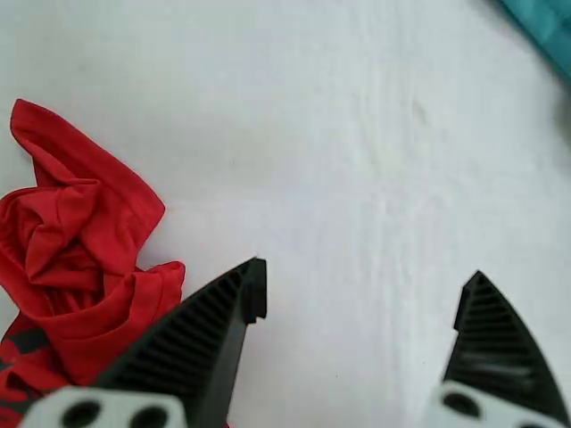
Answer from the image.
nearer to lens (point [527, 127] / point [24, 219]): point [527, 127]
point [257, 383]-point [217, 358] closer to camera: point [217, 358]
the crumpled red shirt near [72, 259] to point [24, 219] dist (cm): 3.6
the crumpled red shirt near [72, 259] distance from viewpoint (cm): 23.8
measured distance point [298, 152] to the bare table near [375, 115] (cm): 4.5
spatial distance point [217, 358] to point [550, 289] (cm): 19.3
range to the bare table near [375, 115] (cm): 21.0
